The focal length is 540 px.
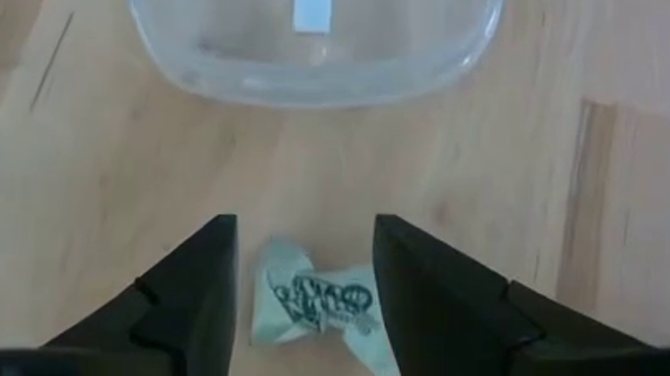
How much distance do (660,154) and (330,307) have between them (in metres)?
0.11

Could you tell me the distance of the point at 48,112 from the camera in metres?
0.15

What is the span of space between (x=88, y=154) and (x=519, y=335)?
0.437 feet

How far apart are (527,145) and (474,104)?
0.063 feet

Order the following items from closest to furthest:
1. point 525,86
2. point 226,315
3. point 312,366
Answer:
point 226,315
point 312,366
point 525,86

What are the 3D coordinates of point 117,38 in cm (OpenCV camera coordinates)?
(-6.9, -4.8, 16.2)

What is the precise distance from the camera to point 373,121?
0.16 m

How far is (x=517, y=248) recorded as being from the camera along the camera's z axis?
0.16 m

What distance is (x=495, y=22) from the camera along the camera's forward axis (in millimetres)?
173

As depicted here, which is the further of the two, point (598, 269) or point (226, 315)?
point (598, 269)

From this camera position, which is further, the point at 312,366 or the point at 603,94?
the point at 603,94

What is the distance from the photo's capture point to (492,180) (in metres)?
0.16

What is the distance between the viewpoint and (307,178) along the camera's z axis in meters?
0.16

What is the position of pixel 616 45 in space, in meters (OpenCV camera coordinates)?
(0.086, -0.044, 0.174)

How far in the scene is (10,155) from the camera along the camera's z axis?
152 millimetres

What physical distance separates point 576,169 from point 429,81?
0.05 m

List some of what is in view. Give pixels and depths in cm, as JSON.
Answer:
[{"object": "little packet", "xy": [316, 307], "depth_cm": 14.5}]

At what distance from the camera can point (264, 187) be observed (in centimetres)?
15.7
